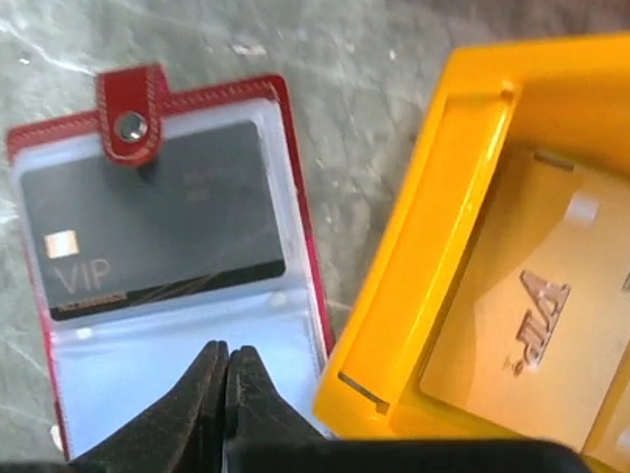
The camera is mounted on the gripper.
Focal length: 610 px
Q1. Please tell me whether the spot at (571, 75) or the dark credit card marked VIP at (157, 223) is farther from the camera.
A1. dark credit card marked VIP at (157, 223)

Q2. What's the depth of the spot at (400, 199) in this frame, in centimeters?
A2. 19.0

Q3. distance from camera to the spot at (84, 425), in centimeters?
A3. 20.7

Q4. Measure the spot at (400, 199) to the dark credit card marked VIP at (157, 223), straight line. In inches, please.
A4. 3.2

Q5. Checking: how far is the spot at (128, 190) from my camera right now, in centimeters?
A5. 20.7

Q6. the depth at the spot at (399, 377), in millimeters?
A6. 173

